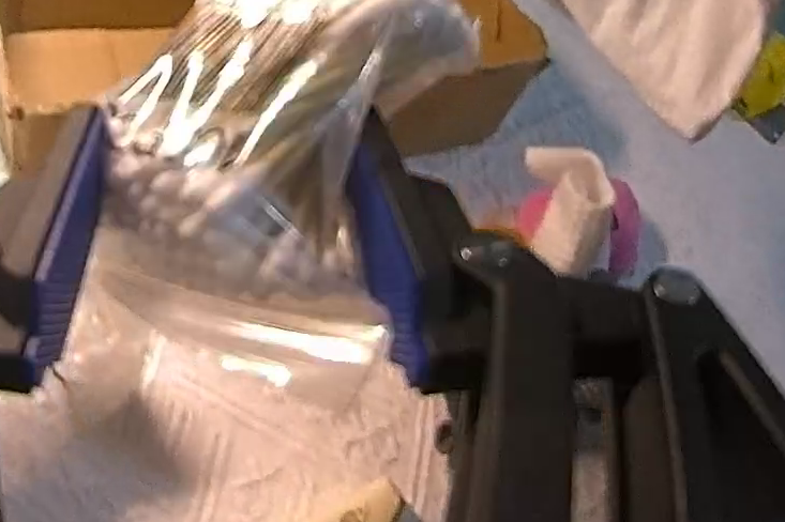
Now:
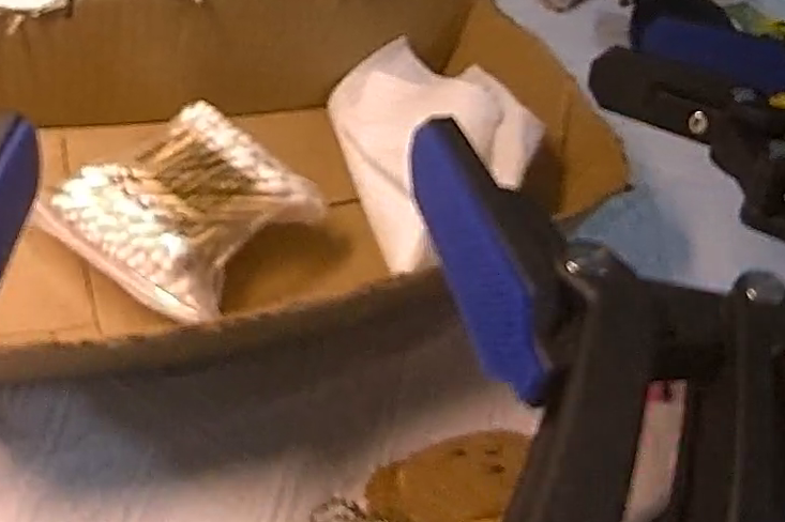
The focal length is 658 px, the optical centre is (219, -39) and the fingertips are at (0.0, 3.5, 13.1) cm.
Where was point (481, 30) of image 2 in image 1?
out of view
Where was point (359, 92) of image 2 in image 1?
[334, 0]
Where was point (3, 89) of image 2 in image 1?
out of view
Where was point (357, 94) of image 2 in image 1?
[333, 1]
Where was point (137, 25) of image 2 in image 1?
out of view
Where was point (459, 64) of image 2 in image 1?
out of view
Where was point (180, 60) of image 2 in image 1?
out of view
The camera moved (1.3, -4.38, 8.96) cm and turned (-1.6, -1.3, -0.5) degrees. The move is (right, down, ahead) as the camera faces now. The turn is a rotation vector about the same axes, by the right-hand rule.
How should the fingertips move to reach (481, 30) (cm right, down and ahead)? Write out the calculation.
Same point in image 1: out of view, so can't triangulate
Depth ≈ 30.2 cm
Right of the camera ≈ 12.8 cm
Down from the camera ≈ 3.4 cm
From the fingertips = (right, down, depth) - fingertips = (12.8, 3.4, 30.2) - (0.0, 3.5, 13.1) = (12.8, -0.1, 17.1) cm
Between the fingers? no
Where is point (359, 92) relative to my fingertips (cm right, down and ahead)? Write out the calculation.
Same point in image 1: (334, 0)
Lens distortion: small
Corrected for the turn = (334, 0) rotated by (1.6, 1.3, 0.5) degrees = (349, -17)
Shift in y = -17 - 92 = -109 px
Pixels from centre = -17 - (-39) = 22 px
Depth = (focal length · move down - pixels from centre · move ahead) / shift = (658 · (-4.38) - 22 · 8.96) / (-109) = (-2882.04 - 197.12) / (-109) = -3079.16 / (-109) = 28.2 cm
Right of the camera ≈ 6.2 cm
Down from the camera ≈ 5.8 cm
From the fingertips = (right, down, depth) - fingertips = (6.2, 5.8, 28.2) - (0.0, 3.5, 13.1) = (6.2, 2.3, 15.1) cm
Between the fingers? no
